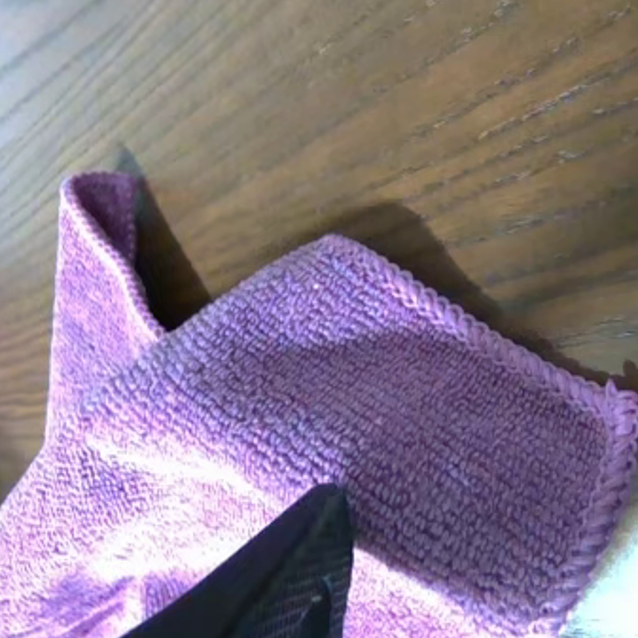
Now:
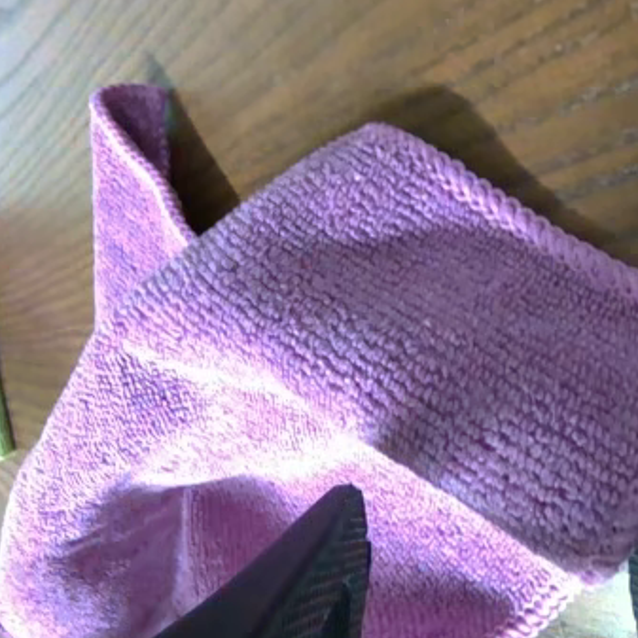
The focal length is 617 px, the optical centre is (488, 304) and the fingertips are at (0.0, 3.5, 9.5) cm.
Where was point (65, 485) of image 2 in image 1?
[14, 574]
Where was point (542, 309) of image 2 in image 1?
[481, 407]
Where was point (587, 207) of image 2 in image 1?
[524, 316]
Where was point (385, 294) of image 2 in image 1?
[341, 394]
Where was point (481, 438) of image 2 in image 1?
[427, 528]
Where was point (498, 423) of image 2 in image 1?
[442, 514]
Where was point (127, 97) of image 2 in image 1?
[98, 184]
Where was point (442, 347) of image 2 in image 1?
[392, 444]
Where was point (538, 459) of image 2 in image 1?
[477, 547]
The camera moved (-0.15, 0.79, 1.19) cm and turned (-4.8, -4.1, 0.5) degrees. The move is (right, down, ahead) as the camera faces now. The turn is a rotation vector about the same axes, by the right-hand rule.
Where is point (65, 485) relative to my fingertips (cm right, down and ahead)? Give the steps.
Match in image 1: (14, 574)
Lens distortion: small
With the camera's turn undone = (14, 574) rotated by (4.8, 4.1, -0.5) degrees = (96, 507)
Disparity in x = 96 − 65 = 31 px
Pixels from centre = 96 − 488 = -392 px
Depth = (focal length × move right − pixels from centre × move ahead) ÷ disparity = (617 × (-0.15) − (-392) × 1.19) ÷ 31 = (-92.55 − (-466.48)) ÷ 31 = 373.93 ÷ 31 = 12.1 cm
Right of the camera = (x − centre x) × depth ÷ focal length = (65 − 488) × 12.1 ÷ 617 = -8.3 cm
Down from the camera = (y − centre y) × depth ÷ focal length = (485 − 304) × 12.1 ÷ 617 = 3.5 cm
Offset = (right, down, depth) − fingertips = (-8.3, 3.5, 12.1) − (0.0, 3.5, 9.5) = (-8.3, 0.0, 2.6) cm
Would closing now pinch that exact spot? no
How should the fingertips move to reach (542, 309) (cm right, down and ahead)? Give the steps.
Match in image 1: (481, 407)
Lens distortion: small
With the camera's turn undone = (481, 407) rotated by (4.8, 4.1, -0.5) degrees = (526, 354)
Disparity in y = 354 − 309 = 45 px
Pixels from centre = 354 − 304 = 50 px
Depth = (focal length × move down − pixels from centre × move ahead) ÷ disparity = (617 × 0.79 − 50 × 1.19) ÷ 45 = (487.43 − 59.5) ÷ 45 = 427.93 ÷ 45 = 9.5 cm
Right of the camera = (x − centre x) × depth ÷ focal length = (542 − 488) × 9.5 ÷ 617 = 0.8 cm
Down from the camera = (y − centre y) × depth ÷ focal length = (309 − 304) × 9.5 ÷ 617 = 0.1 cm
Offset = (right, down, depth) − fingertips = (0.8, 0.1, 9.5) − (0.0, 3.5, 9.5) = (0.8, -3.4, 0.0) cm
Would closing now pinch that exact spot? no
